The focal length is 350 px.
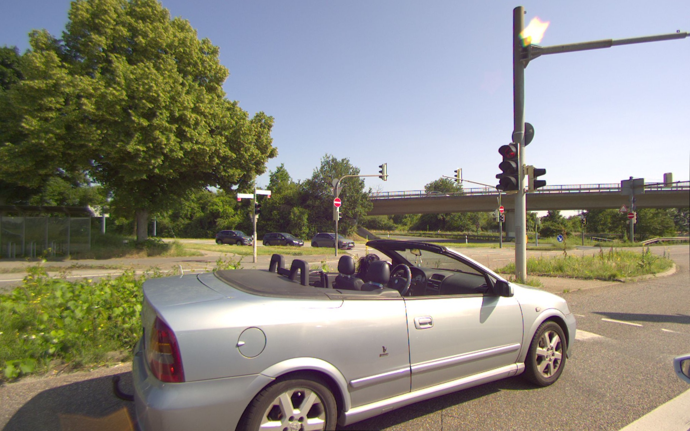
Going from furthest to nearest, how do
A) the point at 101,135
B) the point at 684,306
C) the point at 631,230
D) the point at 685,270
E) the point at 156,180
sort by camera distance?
1. the point at 631,230
2. the point at 156,180
3. the point at 101,135
4. the point at 685,270
5. the point at 684,306

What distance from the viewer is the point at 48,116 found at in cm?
1768

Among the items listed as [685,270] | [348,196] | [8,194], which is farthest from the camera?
[348,196]

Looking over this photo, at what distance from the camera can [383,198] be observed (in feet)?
183

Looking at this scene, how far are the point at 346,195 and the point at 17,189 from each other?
3302 cm

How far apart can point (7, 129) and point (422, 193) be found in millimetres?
49544

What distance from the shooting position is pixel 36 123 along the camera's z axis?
15878mm

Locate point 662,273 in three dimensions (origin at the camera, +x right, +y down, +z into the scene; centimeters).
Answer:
(924, 157, 1037)

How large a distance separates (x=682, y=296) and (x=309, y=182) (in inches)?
1787

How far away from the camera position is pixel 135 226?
21107 mm

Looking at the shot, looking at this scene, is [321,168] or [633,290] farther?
[321,168]

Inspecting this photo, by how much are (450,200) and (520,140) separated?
49265 mm

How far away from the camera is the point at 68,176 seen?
30.9 m

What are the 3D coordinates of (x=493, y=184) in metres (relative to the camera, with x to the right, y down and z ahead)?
(3.79, -0.83, 9.19)

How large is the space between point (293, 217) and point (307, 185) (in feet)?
16.0

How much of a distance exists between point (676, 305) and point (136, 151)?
1895 centimetres

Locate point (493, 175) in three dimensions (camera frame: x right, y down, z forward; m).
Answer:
(3.80, -1.07, 9.17)

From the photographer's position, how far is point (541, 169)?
8.51 m

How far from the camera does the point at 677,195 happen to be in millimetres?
52071

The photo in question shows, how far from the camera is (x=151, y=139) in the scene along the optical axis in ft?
54.6

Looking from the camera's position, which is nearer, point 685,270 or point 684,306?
point 684,306

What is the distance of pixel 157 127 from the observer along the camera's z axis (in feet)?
54.3

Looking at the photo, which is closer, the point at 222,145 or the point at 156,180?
the point at 222,145
